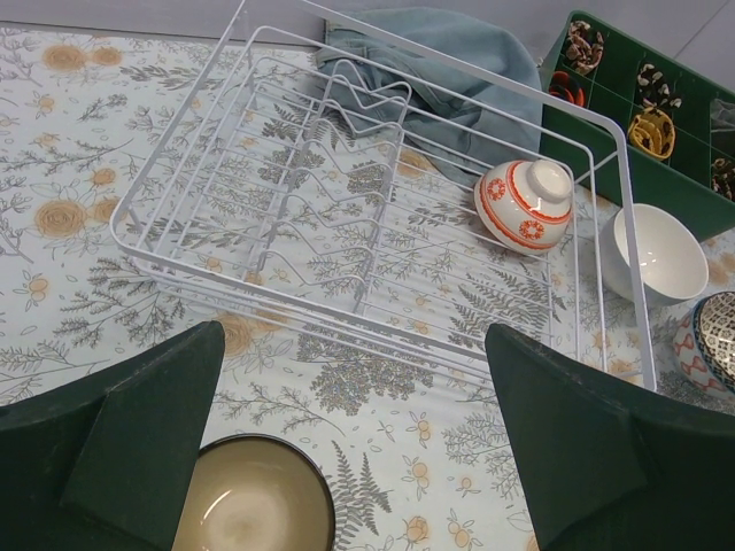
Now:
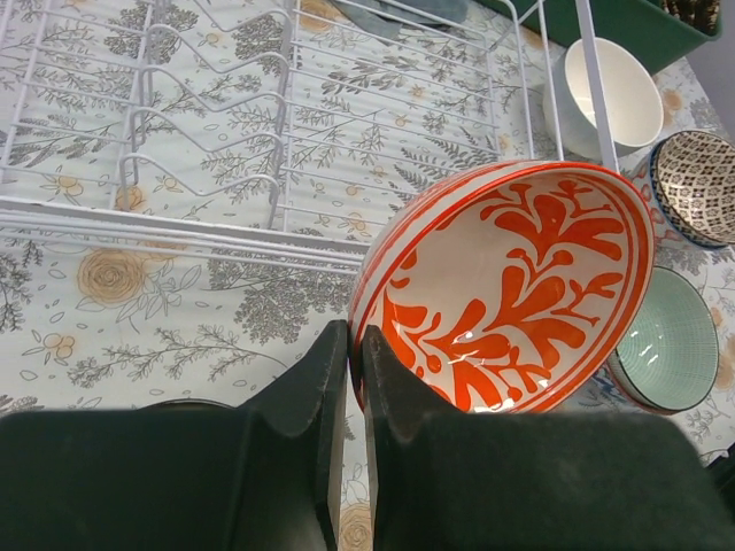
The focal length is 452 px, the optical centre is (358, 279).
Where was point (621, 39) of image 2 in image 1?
[674, 207]
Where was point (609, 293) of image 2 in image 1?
hidden
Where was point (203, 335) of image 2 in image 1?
[284, 395]
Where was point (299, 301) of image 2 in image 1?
[363, 382]
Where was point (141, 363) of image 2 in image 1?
[234, 407]
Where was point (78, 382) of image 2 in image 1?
hidden
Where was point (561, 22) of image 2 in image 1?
[618, 187]
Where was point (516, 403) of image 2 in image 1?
hidden
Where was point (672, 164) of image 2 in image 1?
[721, 320]
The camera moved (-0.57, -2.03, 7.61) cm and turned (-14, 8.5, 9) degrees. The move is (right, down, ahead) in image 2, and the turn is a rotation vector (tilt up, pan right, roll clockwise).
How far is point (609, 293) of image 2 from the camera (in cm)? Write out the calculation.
Match in image 1: hidden, so can't triangulate
Depth ≈ 17.4 cm
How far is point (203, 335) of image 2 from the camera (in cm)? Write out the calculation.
Match in image 1: (284, 395)
Lens distortion: small
Corrected for the turn = (284, 395) rotated by (14, -8.5, -9) degrees = (227, 300)
Shift in y = 300 − 335 = -35 px
Pixels from centre = 300 − 279 = 21 px
Depth = (focal length × move down − pixels from centre × move ahead) ÷ shift = (452 × (-2.03) − 21 × 7.61) ÷ (-35) = (-917.56 − 159.81) ÷ (-35) = -1077.37 ÷ (-35) = 30.8 cm
